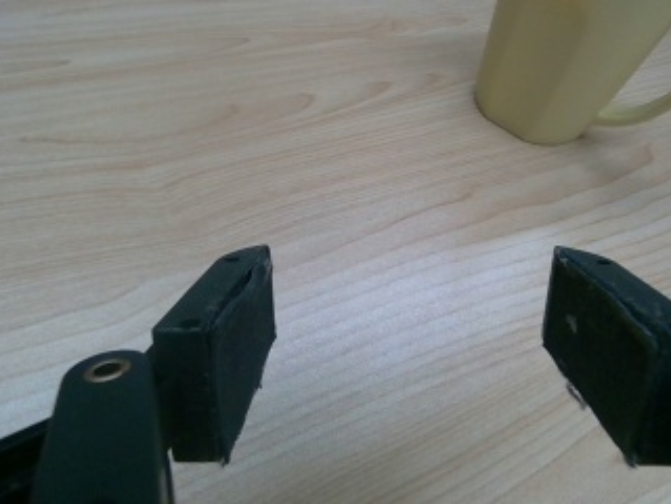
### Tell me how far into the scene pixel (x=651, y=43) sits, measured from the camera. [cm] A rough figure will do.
about 20 cm

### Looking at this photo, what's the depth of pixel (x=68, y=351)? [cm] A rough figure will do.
about 16 cm

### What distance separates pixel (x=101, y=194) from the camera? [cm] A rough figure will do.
about 20 cm

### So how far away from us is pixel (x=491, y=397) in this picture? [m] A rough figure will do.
about 0.17 m

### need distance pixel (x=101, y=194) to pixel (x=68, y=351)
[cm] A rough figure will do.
about 7 cm

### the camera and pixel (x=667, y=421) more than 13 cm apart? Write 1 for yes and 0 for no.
0

